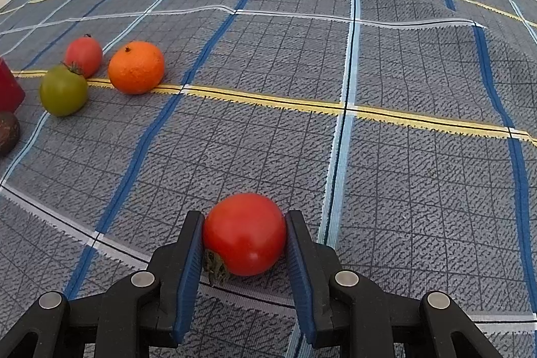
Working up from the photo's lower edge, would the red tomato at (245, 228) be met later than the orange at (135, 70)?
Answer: No.
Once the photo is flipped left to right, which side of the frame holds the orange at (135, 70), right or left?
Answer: Right.
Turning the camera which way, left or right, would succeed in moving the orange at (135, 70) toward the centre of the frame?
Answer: Left.
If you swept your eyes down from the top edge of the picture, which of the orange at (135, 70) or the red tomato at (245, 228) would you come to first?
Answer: The orange.
